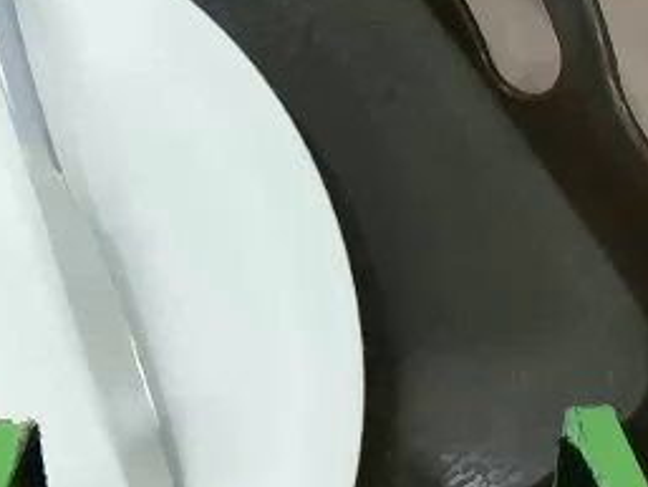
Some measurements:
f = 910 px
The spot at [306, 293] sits 0.221 m from the camera.
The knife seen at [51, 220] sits 0.232 m from the camera.
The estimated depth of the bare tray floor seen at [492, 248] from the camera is 0.239 m.
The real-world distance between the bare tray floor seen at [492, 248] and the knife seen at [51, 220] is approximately 0.116 m.
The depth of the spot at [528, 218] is 0.238 m.
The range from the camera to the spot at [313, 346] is 0.221 m.
